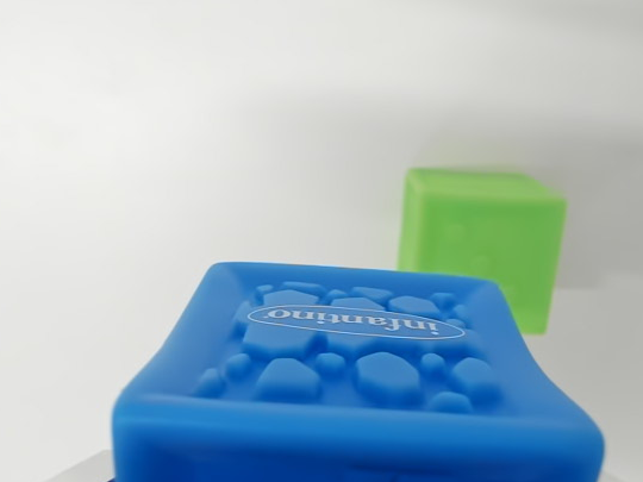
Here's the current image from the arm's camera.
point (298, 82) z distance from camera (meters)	0.26
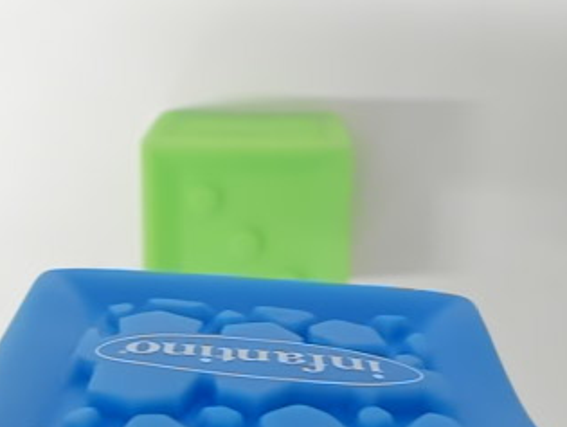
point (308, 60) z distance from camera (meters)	0.27
